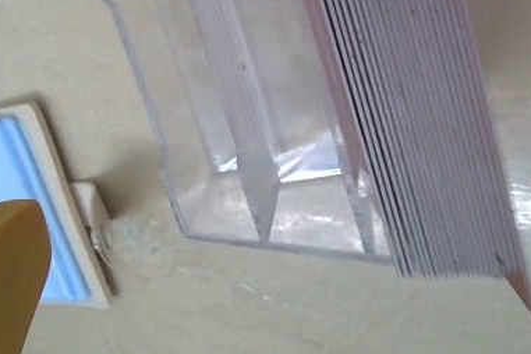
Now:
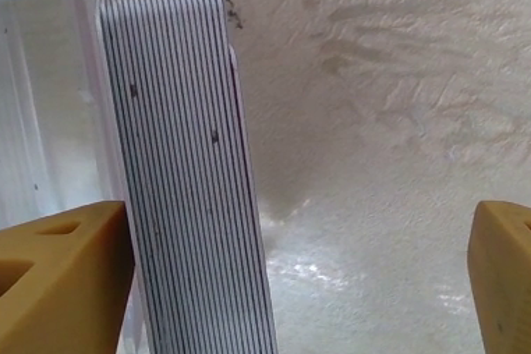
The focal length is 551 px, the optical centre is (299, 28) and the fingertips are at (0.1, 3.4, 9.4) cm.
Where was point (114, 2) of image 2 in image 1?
out of view
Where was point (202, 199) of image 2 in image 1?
out of view
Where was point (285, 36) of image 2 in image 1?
out of view
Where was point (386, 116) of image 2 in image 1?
out of view
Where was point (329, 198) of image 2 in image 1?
[529, 60]
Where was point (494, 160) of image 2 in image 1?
out of view
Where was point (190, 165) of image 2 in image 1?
out of view
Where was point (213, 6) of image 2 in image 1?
out of view
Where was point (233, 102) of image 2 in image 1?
out of view
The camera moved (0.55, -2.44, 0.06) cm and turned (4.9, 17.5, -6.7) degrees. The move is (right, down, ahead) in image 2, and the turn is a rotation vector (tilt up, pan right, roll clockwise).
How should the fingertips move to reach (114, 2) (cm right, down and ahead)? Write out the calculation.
Match in image 1: out of view, so can't triangulate
Estimated depth ≈ 8.7 cm
Right of the camera = (x - centre x) · depth / focal length = (114 - 299) · 8.7 / 551 = -2.9 cm
Down from the camera = (y - centre y) · depth / focal length = (2 - 28) · 8.7 / 551 = -0.4 cm
From the fingertips = (right, down, depth) - fingertips = (-2.9, -0.4, 8.7) - (0.1, 3.4, 9.4) = (-3.0, -3.8, -0.7) cm
Would the fingertips close on that exact spot? no
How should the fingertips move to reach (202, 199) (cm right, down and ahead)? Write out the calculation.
Match in image 1: out of view, so can't triangulate
Estimated depth ≈ 9.0 cm
Right of the camera = (x - centre x) · depth / focal length = (202 - 299) · 9.0 / 551 = -1.6 cm
Down from the camera = (y - centre y) · depth / focal length = (199 - 28) · 9.0 / 551 = 2.8 cm
From the fingertips = (right, down, depth) - fingertips = (-1.6, 2.8, 9.0) - (0.1, 3.4, 9.4) = (-1.7, -0.6, -0.4) cm
Would the fingertips close on that exact spot? yes
